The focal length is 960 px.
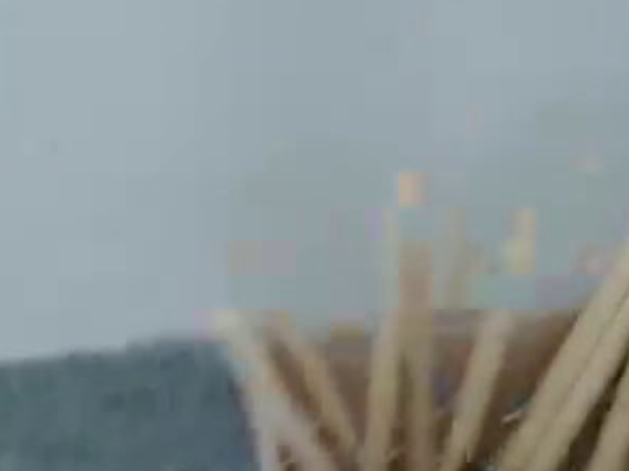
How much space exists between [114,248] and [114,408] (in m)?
0.068

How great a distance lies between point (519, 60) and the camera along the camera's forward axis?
0.374 meters

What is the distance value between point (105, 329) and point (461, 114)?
0.182 m

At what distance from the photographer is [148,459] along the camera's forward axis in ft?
1.270

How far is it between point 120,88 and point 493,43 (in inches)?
5.42

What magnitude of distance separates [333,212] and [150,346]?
0.104m

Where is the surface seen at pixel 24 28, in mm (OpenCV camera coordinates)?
(-98, -69, 336)

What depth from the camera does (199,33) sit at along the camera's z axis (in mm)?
347

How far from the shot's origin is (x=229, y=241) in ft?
1.355

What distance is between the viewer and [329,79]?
36.7 cm

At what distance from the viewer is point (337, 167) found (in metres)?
0.395

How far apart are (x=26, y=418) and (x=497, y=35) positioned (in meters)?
0.242

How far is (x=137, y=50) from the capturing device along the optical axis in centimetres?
34.8

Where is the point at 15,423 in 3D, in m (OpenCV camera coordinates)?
(-0.125, 0.078, 0.393)

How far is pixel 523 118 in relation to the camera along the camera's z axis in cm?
39.3

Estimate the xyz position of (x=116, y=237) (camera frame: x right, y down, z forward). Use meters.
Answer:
(-0.083, 0.001, 0.401)

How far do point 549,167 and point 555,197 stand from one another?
1.8 centimetres

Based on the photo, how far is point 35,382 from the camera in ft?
1.350
